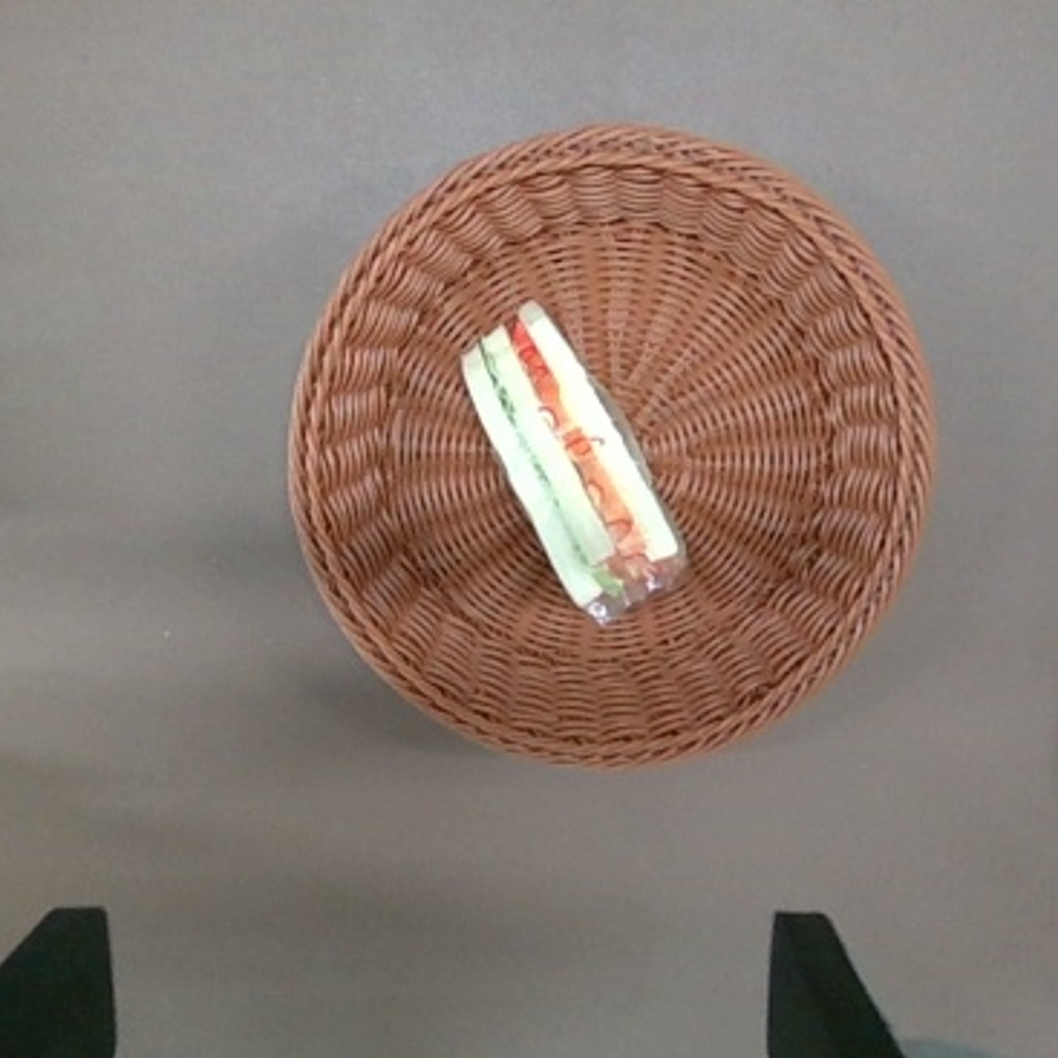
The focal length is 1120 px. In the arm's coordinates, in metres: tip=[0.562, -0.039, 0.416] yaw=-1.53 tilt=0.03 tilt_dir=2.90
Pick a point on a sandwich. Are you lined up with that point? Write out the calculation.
Sandwich: pixel (575, 462)
Going straight down, the gripper lands at: (510, 519)
Error right in the picture ~ 0.029 m
Error up in the picture ~ 0.035 m
Picture right, in the arm's axes = (cos(yaw), sin(yaw)) = (cos(-1.53), sin(-1.53)) = (0.041, -0.999)
Picture up, in the arm's axes = (-sin(yaw), cos(yaw)) = (0.999, 0.041)
Move = error right * picture right + error up * picture up = 0.029 * (0.041, -0.999) + 0.035 * (0.999, 0.041) = (0.036, -0.028) m
Target = tip + move = (0.562, -0.039) + (0.036, -0.028) = (0.598, -0.067) m
Distance to move = sqrt(0.036**2 + (-0.028)**2) = 0.046 m
Lined up (within 0.02 m)? 0.046 >= 0.02, so no
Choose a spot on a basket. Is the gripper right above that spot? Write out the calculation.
Basket: pixel (825, 428)
Going straight down, the gripper lands at: (510, 519)
Error right in the picture ~ 0.155 m
Error up in the picture ~ 0.043 m
Picture right, in the arm's axes = (cos(yaw), sin(yaw)) = (cos(-1.53), sin(-1.53)) = (0.041, -0.999)
Picture up, in the arm's axes = (-sin(yaw), cos(yaw)) = (0.999, 0.041)
Move = error right * picture right + error up * picture up = 0.155 * (0.041, -0.999) + 0.043 * (0.999, 0.041) = (0.049, -0.153) m
Target = tip + move = (0.562, -0.039) + (0.049, -0.153) = (0.611, -0.192) m
Distance to move = sqrt(0.049**2 + (-0.153)**2) = 0.161 m
Lined up (within 0.02 m)? 0.161 >= 0.02, so no
